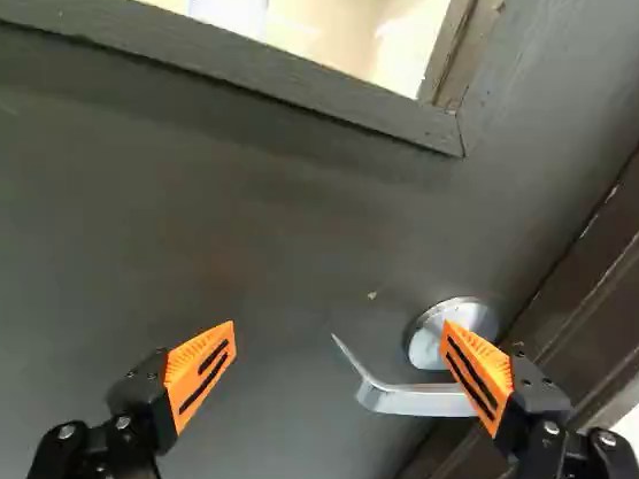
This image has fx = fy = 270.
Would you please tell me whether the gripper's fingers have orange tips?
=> Yes, both of the gripper's fingers have orange tips.
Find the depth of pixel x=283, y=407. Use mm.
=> 257 mm
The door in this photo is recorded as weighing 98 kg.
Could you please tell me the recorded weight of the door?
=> 98 kg
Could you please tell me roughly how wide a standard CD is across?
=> A standard CD is about 12 centimetres across.
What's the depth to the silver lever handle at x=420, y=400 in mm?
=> 175 mm
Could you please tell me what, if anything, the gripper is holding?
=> The gripper doesn't appear to be holding anything, as its fingers are apart.
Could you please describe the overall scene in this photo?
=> The photo shows a dark grey door, seen at a tilt, with a silver lever on a round plate and a framed, bright window-like panel near the top. A dark brown frame runs along the right side. Two orange gripper fingers with black mounts reach in from the bottom of the view.
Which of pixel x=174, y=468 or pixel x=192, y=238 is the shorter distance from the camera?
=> Pixel x=192, y=238
